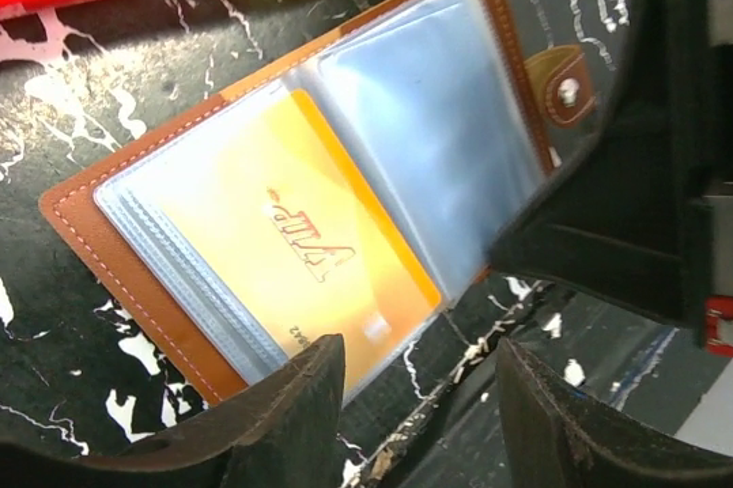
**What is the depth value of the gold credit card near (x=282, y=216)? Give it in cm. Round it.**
16 centimeters

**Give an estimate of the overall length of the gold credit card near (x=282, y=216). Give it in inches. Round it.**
3 inches

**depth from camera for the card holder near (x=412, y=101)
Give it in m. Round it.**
0.18 meters

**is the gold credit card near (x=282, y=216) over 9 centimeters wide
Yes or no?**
no

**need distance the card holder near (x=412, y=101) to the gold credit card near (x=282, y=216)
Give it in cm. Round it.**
6 centimeters

